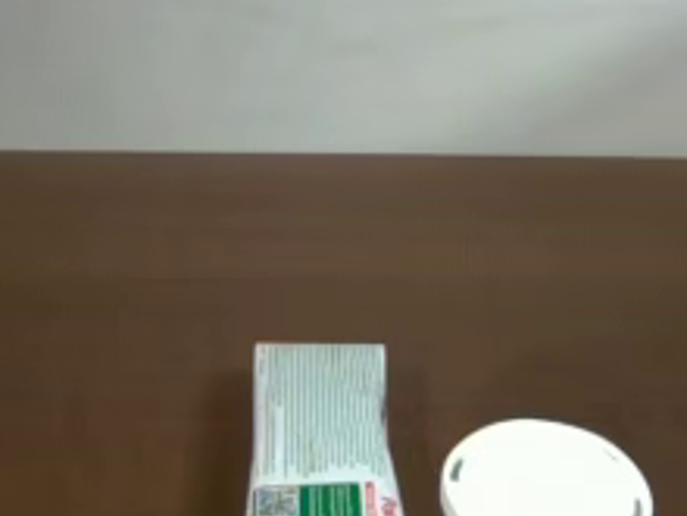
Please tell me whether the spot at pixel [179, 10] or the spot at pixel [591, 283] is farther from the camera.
the spot at pixel [179, 10]
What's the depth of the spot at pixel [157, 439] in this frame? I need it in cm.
38.5 cm
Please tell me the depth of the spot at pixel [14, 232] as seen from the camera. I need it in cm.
53.2 cm
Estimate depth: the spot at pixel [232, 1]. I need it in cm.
58.4 cm
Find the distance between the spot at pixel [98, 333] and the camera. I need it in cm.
44.8 cm
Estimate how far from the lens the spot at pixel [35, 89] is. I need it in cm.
60.7 cm
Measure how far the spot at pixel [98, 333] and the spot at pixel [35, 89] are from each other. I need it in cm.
22.1 cm
